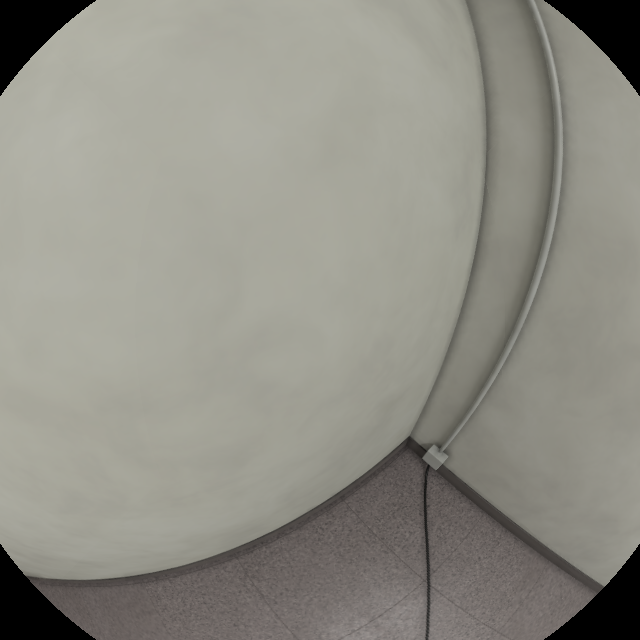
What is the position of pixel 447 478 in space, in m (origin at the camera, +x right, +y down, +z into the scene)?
(0.652, 0.811, 0.888)

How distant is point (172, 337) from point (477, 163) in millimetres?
643

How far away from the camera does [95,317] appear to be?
0.448ft

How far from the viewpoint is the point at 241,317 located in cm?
23.0

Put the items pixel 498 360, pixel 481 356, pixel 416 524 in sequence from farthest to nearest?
pixel 416 524, pixel 481 356, pixel 498 360

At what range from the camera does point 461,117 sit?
0.27m

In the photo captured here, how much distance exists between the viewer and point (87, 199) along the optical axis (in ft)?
0.32

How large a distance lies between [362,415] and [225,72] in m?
0.63

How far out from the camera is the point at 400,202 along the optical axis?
28.5 centimetres

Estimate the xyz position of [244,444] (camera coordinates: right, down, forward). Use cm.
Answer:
(-12.0, 19.8, 32.5)

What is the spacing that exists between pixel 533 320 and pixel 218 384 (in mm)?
703

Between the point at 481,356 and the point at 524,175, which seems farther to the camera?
the point at 481,356

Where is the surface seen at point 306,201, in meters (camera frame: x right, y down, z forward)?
(-0.013, -0.117, 0.211)

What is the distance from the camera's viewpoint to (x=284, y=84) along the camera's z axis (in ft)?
0.44

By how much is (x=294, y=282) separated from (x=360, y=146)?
174 mm

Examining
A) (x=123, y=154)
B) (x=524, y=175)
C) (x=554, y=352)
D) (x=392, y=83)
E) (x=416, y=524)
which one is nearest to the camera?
(x=123, y=154)

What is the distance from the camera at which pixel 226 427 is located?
28.5 centimetres

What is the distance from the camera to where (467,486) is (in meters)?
0.78

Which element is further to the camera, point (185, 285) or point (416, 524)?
point (416, 524)

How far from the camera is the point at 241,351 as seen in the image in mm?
248

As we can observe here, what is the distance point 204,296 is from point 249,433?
230mm

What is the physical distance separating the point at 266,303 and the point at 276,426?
21.9 centimetres
